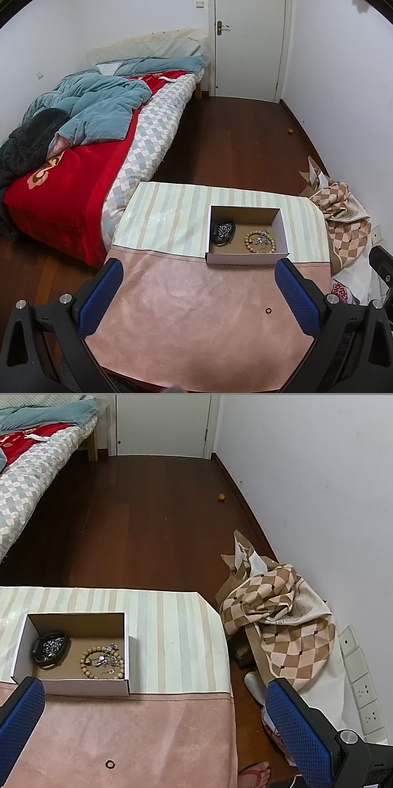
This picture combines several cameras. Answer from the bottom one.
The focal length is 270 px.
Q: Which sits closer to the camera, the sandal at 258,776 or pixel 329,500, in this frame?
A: the sandal at 258,776
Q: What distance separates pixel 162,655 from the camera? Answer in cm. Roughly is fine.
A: That's 45cm.
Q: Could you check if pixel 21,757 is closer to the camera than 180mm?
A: No.
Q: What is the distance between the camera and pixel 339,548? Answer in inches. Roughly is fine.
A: Its depth is about 32in.
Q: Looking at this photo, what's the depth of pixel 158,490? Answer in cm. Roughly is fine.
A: Somewhere near 172cm.
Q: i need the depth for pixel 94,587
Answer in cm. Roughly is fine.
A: Its depth is about 108cm.
